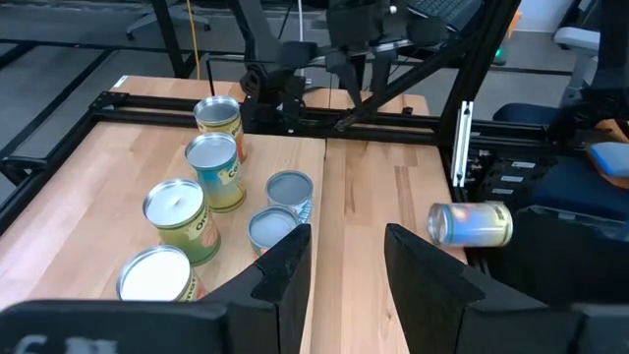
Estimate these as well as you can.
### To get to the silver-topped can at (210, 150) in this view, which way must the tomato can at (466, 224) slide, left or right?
left

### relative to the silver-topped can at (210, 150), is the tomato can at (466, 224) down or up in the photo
down

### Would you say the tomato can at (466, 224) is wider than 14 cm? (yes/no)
No.

